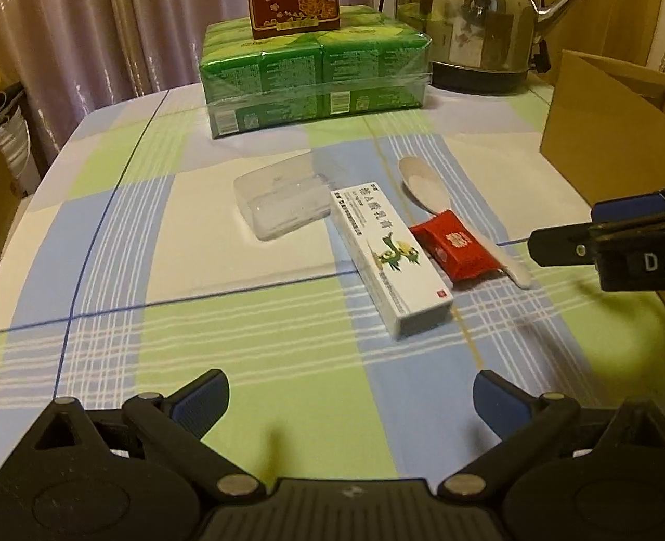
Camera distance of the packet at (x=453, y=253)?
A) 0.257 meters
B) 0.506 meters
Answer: A)
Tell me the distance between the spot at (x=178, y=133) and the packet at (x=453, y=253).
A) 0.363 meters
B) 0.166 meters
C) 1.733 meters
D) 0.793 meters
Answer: A)
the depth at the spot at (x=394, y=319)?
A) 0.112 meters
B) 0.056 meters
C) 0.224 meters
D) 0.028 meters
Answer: C)
